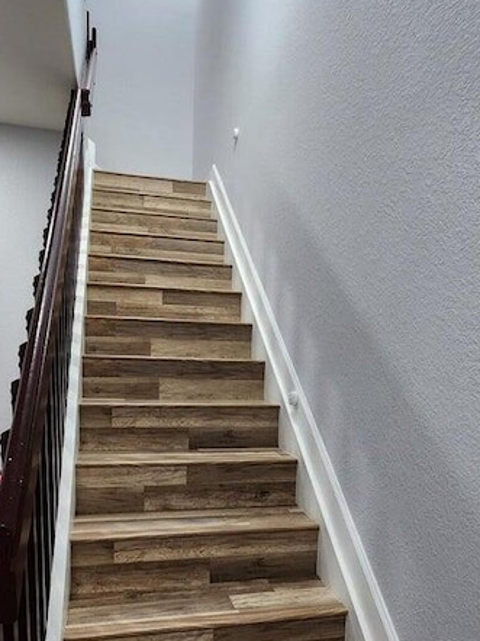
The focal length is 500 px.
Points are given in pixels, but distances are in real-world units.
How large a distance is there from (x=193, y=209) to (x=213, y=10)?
65.2 inches

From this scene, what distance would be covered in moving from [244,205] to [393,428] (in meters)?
2.11

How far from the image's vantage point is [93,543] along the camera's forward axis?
1523mm

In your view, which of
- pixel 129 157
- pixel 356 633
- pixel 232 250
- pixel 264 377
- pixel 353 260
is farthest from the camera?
pixel 129 157

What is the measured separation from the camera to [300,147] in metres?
2.38

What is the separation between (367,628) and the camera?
132 cm

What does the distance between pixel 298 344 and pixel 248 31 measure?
7.02 feet

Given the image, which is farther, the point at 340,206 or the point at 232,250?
the point at 232,250

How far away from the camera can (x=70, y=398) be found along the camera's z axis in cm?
205

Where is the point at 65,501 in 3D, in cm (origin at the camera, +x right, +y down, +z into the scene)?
(-59, 62, 162)

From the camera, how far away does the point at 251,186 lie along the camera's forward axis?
3093mm

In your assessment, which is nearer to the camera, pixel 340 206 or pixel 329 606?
pixel 329 606

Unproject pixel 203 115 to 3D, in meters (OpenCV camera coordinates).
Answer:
(-0.30, -1.63, 4.65)

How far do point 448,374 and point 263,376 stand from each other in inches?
52.6

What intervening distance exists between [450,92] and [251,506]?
4.74ft

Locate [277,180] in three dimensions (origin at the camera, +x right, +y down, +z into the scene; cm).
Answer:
(18, -64, 264)

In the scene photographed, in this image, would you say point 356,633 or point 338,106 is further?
point 338,106

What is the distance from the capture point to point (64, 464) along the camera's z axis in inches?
69.8

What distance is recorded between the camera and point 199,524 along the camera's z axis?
1678mm

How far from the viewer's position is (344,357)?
1728 mm

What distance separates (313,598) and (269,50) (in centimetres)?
268

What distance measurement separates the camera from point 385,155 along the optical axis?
5.42ft

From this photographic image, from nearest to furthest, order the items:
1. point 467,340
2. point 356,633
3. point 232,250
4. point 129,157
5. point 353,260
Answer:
point 467,340, point 356,633, point 353,260, point 232,250, point 129,157
